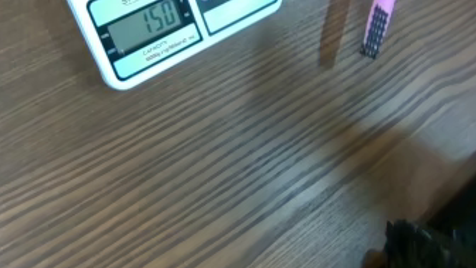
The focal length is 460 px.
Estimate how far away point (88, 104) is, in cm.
30.1
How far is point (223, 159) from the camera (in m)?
0.343
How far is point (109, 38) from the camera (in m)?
0.288
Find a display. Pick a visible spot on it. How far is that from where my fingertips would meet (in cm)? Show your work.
Where the fingertips would meet: pixel (181, 240), depth: about 9.5 cm
Display: pixel (153, 20), depth: about 30.1 cm
Ahead = object depth - fingertip depth = 30.1 - 9.5 = 20.6 cm
Right of the fingertips: about -2.0 cm
Down from the fingertips: about -7.1 cm
Distance = sqrt(ahead^2 + right^2 + down^2) = sqrt(20.6^2 + (-2.0)^2 + (-7.1)^2) = 21.9 cm
